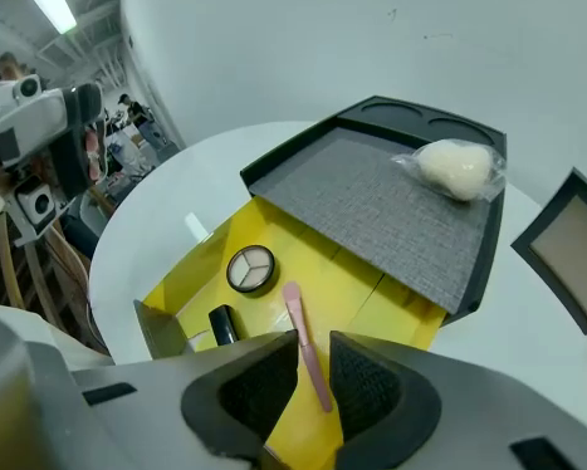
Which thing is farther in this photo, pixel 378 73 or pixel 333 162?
pixel 378 73

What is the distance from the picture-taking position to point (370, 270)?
162 millimetres

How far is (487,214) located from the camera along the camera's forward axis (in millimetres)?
100

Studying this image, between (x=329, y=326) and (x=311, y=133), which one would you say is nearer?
(x=329, y=326)

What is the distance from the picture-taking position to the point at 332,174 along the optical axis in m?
0.169

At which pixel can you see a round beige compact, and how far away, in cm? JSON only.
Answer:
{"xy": [250, 269], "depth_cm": 17.7}

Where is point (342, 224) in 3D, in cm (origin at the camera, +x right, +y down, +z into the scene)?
(3.5, -0.8, 13.1)

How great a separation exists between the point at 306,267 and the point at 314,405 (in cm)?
11.9

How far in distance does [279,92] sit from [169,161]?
1.234 ft

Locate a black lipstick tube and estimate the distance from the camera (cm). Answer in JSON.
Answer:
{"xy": [223, 327], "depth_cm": 14.4}

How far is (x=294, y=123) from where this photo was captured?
0.425 m

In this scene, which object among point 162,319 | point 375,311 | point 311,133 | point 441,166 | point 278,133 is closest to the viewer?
point 441,166

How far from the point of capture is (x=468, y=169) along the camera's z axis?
9.4cm

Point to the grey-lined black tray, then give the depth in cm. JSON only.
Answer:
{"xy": [380, 213], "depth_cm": 12.9}

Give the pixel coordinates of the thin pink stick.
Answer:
(301,339)

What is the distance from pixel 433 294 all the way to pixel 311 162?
0.521 ft

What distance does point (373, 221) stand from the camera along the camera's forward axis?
4.95 inches

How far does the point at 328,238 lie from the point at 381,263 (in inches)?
1.55

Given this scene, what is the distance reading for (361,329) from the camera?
13.5 cm

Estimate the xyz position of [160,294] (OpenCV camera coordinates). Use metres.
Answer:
(-0.130, 0.056, 0.163)

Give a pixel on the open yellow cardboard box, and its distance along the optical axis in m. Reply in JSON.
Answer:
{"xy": [350, 282], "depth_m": 0.161}

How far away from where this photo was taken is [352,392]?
8.0cm
